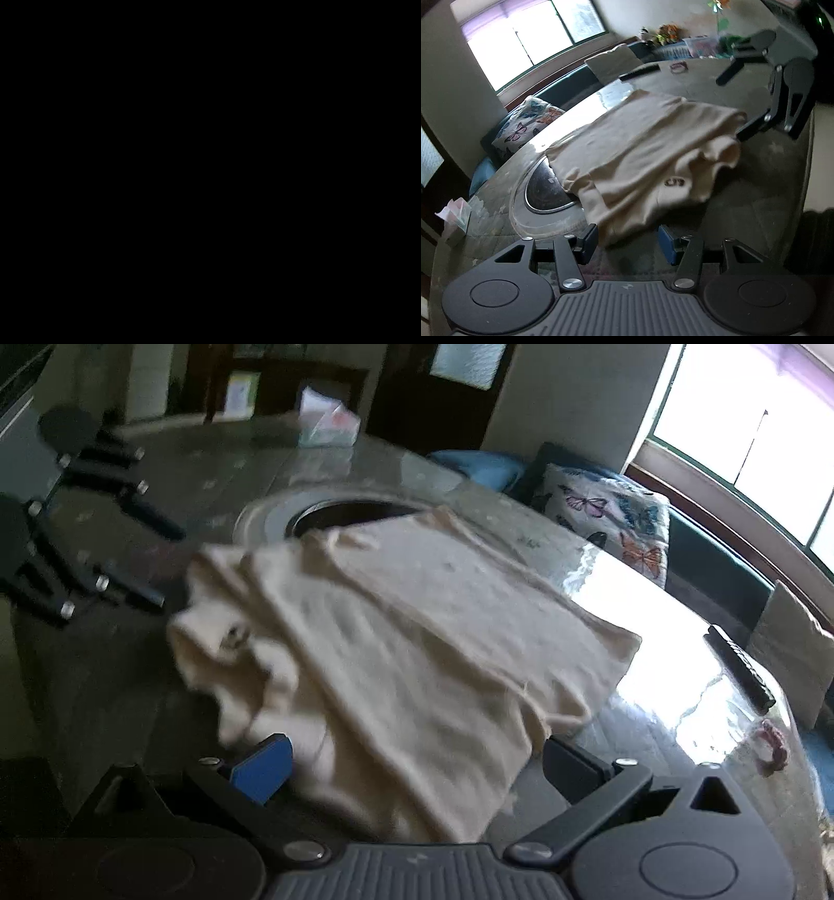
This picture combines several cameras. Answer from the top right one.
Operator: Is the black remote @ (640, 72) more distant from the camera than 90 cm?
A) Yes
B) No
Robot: B)
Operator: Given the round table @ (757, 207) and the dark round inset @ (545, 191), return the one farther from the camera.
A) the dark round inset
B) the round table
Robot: A)
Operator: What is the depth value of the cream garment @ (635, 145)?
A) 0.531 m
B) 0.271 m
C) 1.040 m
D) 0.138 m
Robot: B)
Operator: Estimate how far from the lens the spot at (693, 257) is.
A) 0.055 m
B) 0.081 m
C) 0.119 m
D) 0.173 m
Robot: B)
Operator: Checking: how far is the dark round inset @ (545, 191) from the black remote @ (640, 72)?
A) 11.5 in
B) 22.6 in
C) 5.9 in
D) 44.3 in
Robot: B)
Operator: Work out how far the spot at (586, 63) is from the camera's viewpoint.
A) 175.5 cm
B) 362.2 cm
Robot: A)
